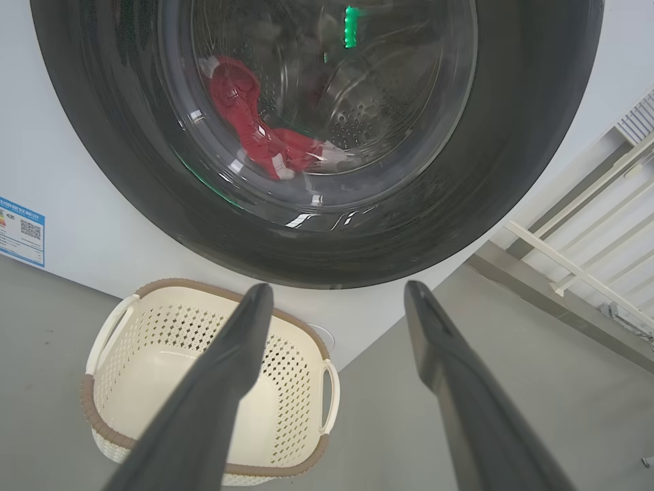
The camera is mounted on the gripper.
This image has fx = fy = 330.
Please report the distance between the lens and point (539, 316). A rough figure will do.
Answer:
144 centimeters from the camera.
Let me know how far beyond point (169, 254) point (511, 379) sits along the viewing direction. A rough figure will do.
Answer:
59 centimeters more distance.
What's the 3D distance point (169, 254) to point (565, 294)? A rough figure will do.
Answer:
Somewhere around 177 centimeters.
